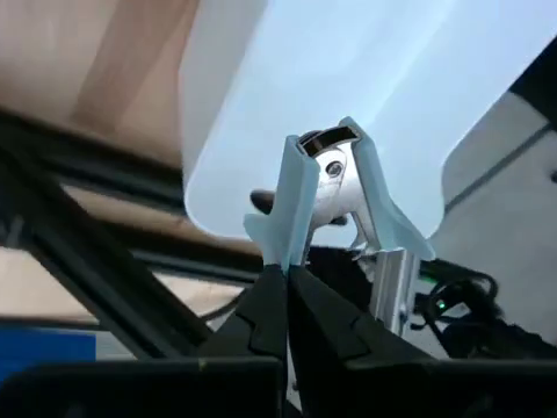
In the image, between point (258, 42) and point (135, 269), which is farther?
point (135, 269)

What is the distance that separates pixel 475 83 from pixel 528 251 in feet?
7.296

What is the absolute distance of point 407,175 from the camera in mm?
197

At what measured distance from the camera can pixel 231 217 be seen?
154mm

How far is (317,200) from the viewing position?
11.5 centimetres

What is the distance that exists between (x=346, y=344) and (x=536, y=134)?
1.747 m

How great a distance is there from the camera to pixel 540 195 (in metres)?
1.718

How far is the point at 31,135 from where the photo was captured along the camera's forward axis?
0.526ft

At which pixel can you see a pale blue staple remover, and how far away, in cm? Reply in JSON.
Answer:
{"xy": [328, 192], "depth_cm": 11.7}

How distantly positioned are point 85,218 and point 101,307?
0.035m

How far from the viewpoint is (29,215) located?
0.441 feet

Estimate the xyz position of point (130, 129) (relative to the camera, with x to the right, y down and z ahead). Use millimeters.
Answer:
(-77, -41, 189)

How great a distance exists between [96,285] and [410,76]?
179 mm

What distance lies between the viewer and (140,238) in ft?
0.738

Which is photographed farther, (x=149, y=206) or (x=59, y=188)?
(x=149, y=206)

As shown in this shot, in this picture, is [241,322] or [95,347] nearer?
[241,322]

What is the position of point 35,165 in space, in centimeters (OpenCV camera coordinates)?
(-10.0, -1.8, 14.6)

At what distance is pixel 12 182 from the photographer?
0.449 feet
